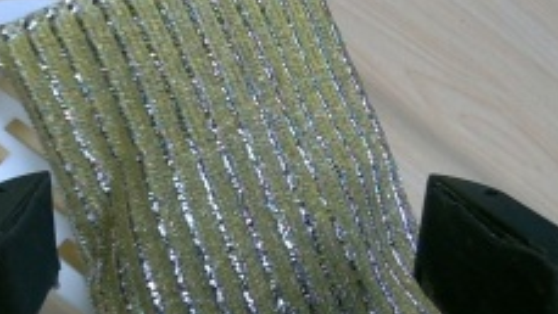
How far is point (512,259) from me, looking through this camera?
Answer:
3.0 inches
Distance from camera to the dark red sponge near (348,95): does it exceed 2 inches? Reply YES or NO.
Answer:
No dark red sponge in view
camera to the yellow-and-silver striped sponge near (235,210) distance pls
Answer:
4.5 inches
